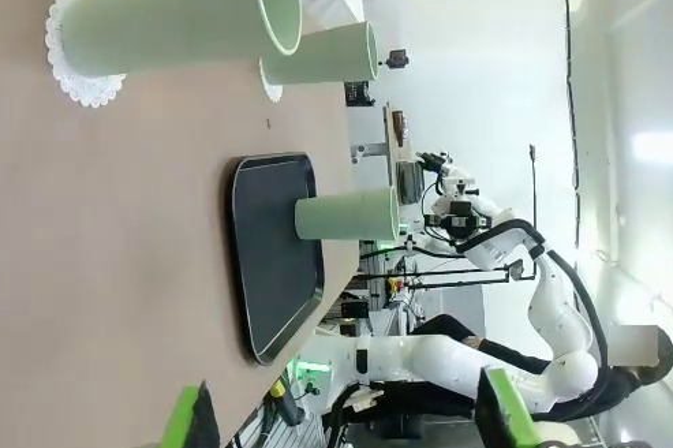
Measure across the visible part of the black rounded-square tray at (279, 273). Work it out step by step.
Real size ≈ 26.2 cm
Edge pixels: (266, 156), (285, 344)
Size in the image = sqrt((285 - 266)^2 + (344 - 156)^2) = 189 px
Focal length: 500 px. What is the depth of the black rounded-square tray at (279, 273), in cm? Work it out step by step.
Distance from the camera = focal length * real size / size in the image = 500 * 26.2 / 189 = 69.3 cm
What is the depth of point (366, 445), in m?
4.269
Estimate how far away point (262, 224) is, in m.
0.656
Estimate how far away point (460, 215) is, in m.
1.101
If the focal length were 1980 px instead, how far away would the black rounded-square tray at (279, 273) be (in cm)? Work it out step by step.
Distance from the camera = focal length * real size / size in the image = 1980 * 26.2 / 189 = 274.5 cm
